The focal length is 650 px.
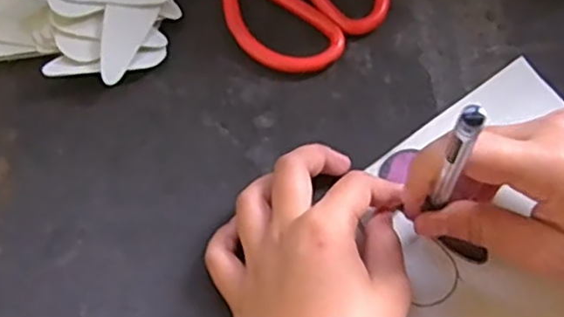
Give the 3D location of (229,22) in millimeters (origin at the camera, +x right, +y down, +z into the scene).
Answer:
(-33, -85, 399)

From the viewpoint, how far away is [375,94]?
37.9 centimetres

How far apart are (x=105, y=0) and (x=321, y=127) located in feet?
0.492

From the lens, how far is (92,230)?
1.136 ft

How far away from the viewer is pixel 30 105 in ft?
1.258

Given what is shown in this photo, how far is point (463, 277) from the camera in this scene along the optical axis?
0.334 meters

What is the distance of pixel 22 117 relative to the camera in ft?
1.248

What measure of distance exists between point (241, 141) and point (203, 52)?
0.211 feet

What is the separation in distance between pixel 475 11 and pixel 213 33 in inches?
6.44

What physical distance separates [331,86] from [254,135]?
5.5 centimetres

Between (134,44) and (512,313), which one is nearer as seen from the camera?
(512,313)

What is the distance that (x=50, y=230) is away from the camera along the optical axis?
0.347m

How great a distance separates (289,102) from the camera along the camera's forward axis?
1.251 ft

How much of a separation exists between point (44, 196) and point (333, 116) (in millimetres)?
167

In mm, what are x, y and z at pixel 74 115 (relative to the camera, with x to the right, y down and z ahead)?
(-122, -26, 378)

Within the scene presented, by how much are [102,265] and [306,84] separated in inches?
6.02

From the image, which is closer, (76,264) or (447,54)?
(76,264)

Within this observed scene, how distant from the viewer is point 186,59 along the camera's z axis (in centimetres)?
39.2

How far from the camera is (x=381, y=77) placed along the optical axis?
0.384 m

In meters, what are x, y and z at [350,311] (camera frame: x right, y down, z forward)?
(0.028, 0.063, 0.275)
